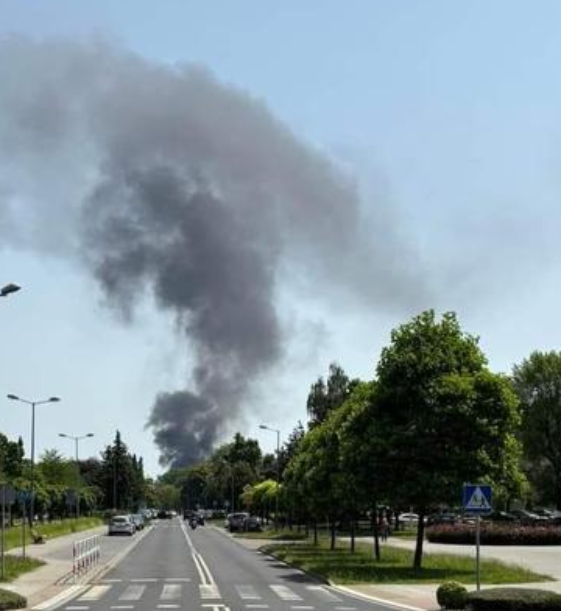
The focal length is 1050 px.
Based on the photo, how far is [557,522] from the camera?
77980 mm

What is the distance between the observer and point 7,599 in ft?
77.9

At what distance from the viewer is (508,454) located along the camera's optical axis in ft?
128

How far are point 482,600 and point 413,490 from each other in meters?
14.9

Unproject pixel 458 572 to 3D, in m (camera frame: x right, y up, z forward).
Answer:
(6.54, -9.85, 39.07)

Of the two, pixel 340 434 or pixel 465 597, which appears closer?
pixel 465 597

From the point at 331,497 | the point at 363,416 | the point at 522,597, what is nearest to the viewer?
the point at 522,597

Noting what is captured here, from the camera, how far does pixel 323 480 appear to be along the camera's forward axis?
2096 inches

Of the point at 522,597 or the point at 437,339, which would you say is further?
the point at 437,339

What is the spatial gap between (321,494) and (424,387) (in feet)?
53.1

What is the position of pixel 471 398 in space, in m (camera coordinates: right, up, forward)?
(6.85, -3.35, 38.35)

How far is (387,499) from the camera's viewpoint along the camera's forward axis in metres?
39.3

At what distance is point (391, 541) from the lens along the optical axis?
69692 millimetres

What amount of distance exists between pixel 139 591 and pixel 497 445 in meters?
14.8

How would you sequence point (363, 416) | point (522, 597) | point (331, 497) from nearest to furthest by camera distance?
point (522, 597), point (363, 416), point (331, 497)

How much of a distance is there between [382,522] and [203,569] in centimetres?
3582

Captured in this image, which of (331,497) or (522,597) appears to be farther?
(331,497)

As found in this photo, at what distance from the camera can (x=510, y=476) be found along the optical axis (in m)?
38.7

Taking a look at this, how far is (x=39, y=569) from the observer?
1587 inches

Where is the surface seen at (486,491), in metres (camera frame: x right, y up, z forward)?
(5.28, -4.79, 27.34)

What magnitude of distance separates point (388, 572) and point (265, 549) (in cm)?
2241

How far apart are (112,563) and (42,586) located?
48.6 ft

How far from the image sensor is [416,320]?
41.7 m
